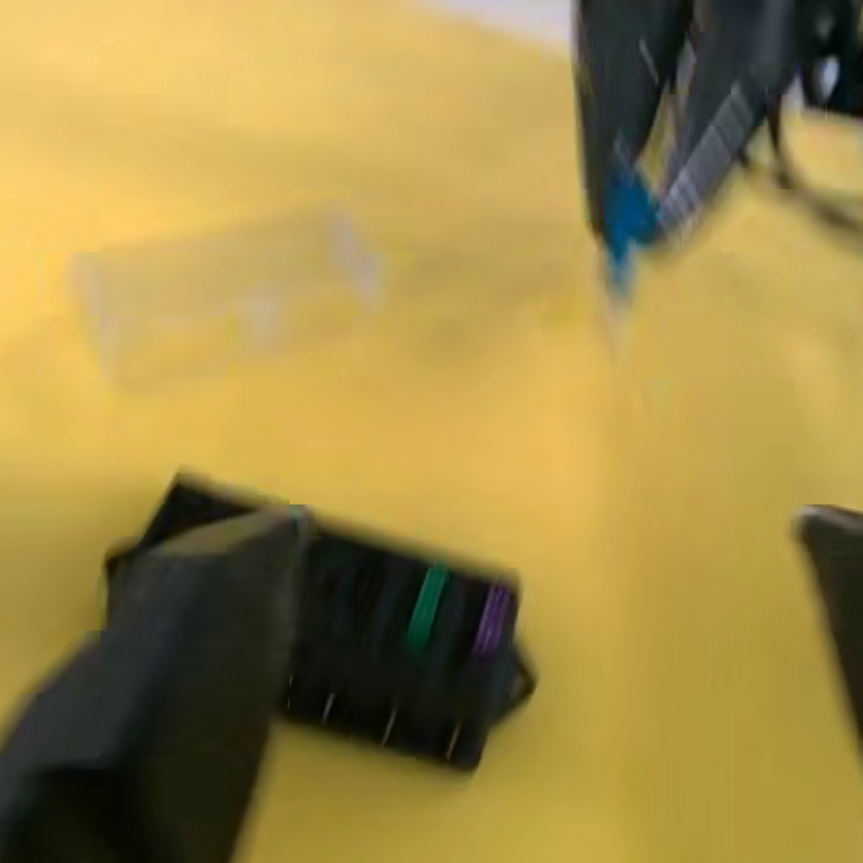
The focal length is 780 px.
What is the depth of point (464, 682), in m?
0.181
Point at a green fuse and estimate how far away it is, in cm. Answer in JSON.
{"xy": [426, 607], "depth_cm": 18.8}
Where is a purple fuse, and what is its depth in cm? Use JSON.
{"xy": [493, 619], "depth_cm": 19.0}
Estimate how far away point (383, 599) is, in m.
0.187
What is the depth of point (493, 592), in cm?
19.4
